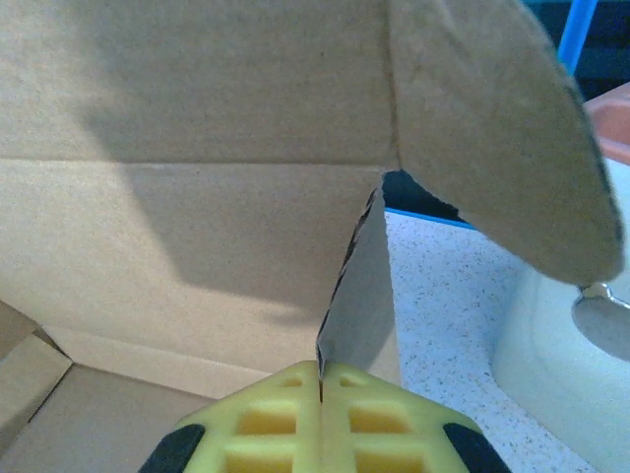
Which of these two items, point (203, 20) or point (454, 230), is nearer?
point (203, 20)

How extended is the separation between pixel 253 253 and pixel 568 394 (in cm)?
22.5

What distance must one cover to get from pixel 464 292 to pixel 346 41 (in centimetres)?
34.2

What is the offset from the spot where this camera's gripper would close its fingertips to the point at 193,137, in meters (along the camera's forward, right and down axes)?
(0.002, -0.032, -0.060)

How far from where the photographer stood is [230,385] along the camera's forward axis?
0.255m

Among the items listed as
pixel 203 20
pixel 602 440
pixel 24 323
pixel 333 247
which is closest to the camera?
pixel 203 20

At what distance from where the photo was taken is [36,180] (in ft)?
0.426

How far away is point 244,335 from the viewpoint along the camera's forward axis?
18.2 centimetres

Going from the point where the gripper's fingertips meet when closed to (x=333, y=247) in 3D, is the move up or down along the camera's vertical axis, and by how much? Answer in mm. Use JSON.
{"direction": "up", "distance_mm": 32}

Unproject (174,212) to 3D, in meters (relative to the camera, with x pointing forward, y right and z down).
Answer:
(0.121, -0.045, -0.009)

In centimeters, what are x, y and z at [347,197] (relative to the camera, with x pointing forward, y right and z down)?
(9.6, 0.8, -1.1)

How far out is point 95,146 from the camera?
108 millimetres

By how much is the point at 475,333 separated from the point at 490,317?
0.024 meters

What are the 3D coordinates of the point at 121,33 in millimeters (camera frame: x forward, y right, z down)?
(79, -40, -43)

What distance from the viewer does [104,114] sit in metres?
0.098

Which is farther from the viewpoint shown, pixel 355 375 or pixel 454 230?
pixel 454 230

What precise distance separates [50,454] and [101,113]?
29.4 centimetres

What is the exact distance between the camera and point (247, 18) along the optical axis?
70mm

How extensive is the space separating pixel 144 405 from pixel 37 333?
0.097m

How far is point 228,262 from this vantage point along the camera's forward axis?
0.135 meters

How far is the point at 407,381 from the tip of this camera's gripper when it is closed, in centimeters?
23.3

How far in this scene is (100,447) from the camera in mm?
277

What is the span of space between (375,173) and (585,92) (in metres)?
0.363

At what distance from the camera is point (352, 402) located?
7.1 centimetres

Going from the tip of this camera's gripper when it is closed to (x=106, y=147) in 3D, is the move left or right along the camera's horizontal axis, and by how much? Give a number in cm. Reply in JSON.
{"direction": "left", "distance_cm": 6.0}

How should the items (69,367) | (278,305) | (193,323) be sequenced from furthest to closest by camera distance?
(69,367)
(193,323)
(278,305)

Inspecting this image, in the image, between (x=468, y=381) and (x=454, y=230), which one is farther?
(x=454, y=230)
